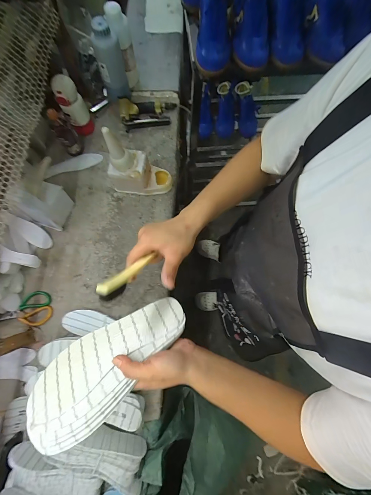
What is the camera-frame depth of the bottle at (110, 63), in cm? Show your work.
Opposite edges: (97, 15), (118, 98)
True size parallel to the image plane ≈ 30.4 cm
Size in pixels = √((118 - 97)² + (98 - 15)²) = 86 px
Focal length ≈ 230 px
Depth = focal length × true size / size in pixels = 230 × 30.4 / 86 = 81.3 cm
